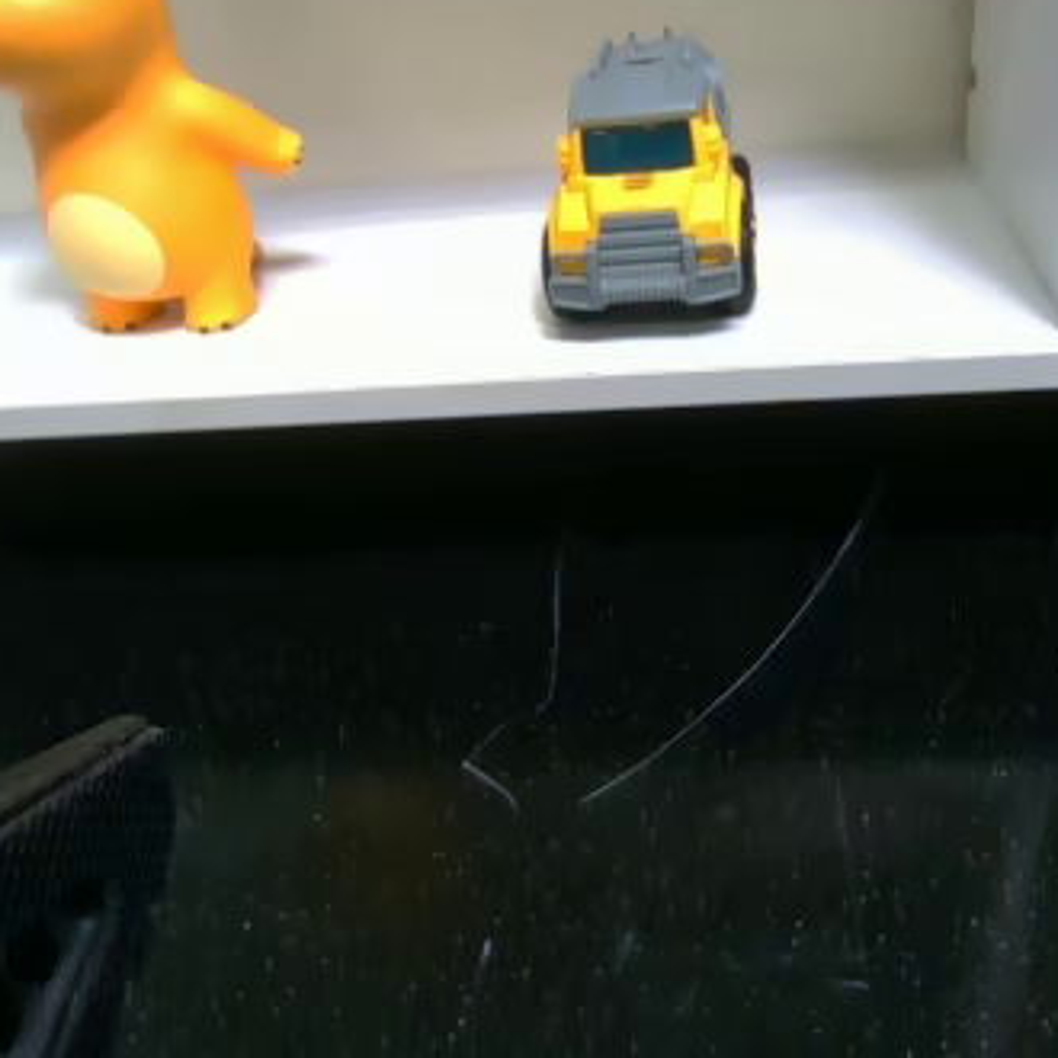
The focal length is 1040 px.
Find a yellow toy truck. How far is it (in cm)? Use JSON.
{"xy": [649, 229], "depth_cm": 29.5}
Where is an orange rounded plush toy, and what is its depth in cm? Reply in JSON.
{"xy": [43, 1], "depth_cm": 28.3}
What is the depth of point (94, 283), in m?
0.346
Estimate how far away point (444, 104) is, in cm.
46.0
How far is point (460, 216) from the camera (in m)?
0.432
